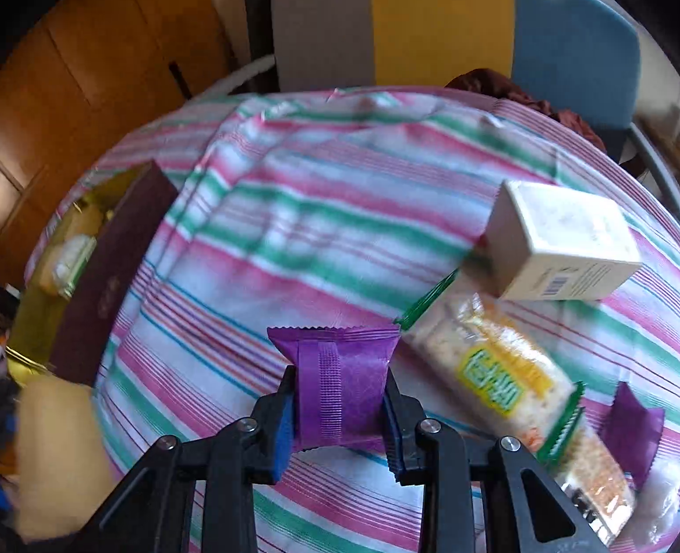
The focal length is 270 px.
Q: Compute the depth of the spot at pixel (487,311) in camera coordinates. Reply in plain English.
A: 5 inches, roughly.
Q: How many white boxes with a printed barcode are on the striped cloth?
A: One
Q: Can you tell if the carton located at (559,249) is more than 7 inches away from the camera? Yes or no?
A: No
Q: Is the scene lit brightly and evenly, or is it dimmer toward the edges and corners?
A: Dimmer toward the edges and corners
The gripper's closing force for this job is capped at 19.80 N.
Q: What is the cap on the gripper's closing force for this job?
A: The closing force is capped at 19.80 N.
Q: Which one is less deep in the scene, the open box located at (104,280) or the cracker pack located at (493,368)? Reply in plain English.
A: The cracker pack is in front.
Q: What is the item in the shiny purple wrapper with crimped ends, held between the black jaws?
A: A small wrapped snack or sweet
